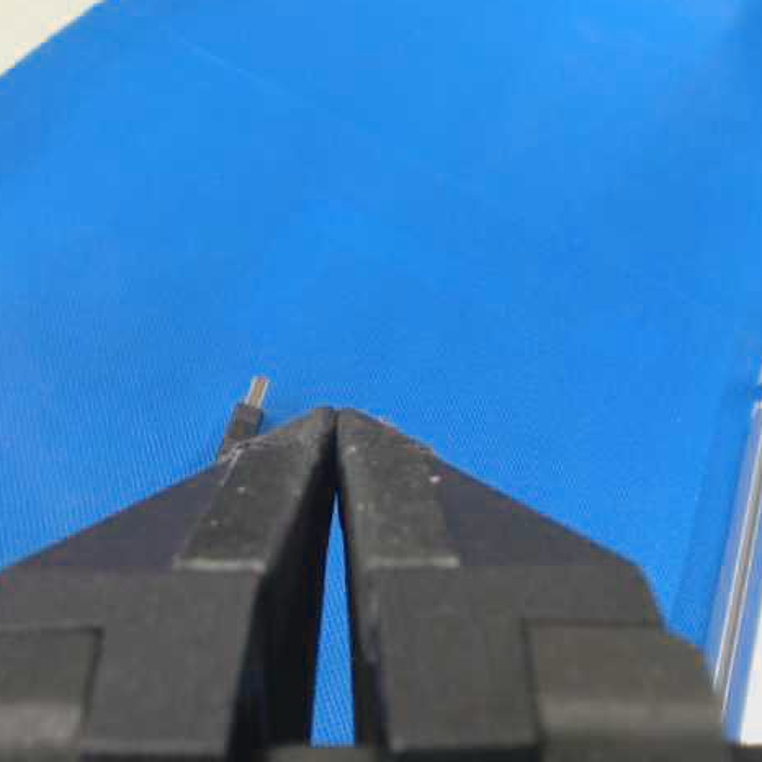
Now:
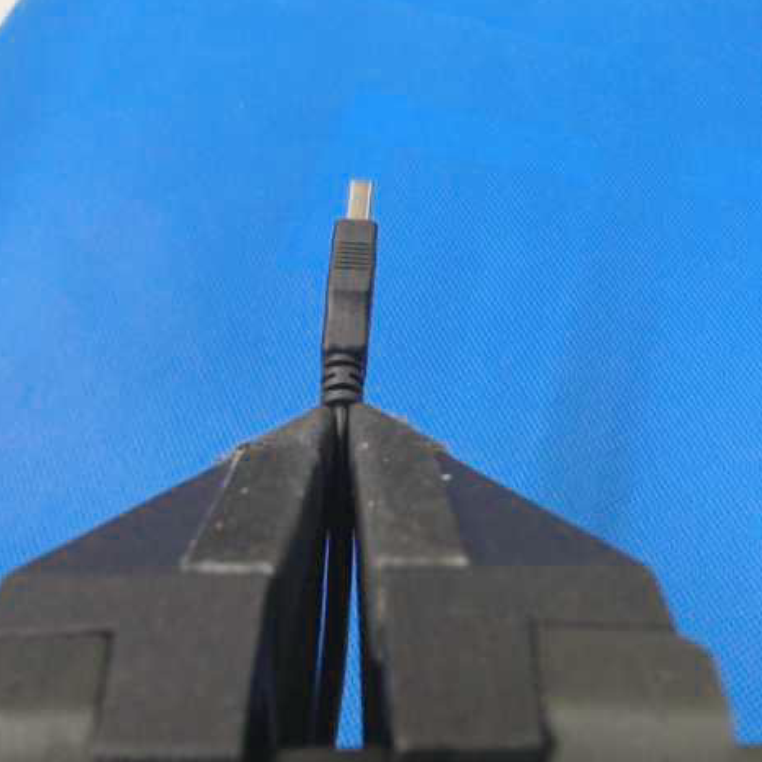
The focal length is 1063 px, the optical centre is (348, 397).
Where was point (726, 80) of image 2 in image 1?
[626, 270]
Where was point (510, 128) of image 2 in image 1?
[442, 262]
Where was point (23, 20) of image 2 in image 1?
[37, 68]
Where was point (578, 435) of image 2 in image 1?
hidden
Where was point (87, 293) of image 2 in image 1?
[43, 302]
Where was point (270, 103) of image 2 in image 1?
[241, 190]
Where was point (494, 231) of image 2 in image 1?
[413, 339]
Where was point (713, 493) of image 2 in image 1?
hidden
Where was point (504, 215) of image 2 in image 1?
[424, 328]
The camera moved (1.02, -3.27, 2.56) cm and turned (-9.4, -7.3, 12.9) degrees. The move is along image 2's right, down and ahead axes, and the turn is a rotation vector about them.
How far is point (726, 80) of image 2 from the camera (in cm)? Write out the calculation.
Match in image 1: (626, 270)
Lens distortion: small
With the camera's turn undone = (626, 270) rotated by (9.4, 7.3, -12.9) degrees = (730, -1)
Shift in y = -1 - 80 = -81 px
Pixels from centre = -1 - 397 = -398 px
Depth = (focal length * move down - pixels from centre * move ahead) / shift = (1063 * (-3.27) - (-398) * 2.56) / (-81) = (-3476.01 - (-1018.88)) / (-81) = -2457.13 / (-81) = 30.3 cm
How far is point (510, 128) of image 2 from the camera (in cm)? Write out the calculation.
Match in image 1: (442, 262)
Lens distortion: small
With the camera's turn undone = (442, 262) rotated by (9.4, 7.3, -12.9) degrees = (531, 42)
Shift in y = 42 - 128 = -86 px
Pixels from centre = 42 - 397 = -355 px
Depth = (focal length * move down - pixels from centre * move ahead) / shift = (1063 * (-3.27) - (-355) * 2.56) / (-86) = (-3476.01 - (-908.8)) / (-86) = -2567.21 / (-86) = 29.9 cm
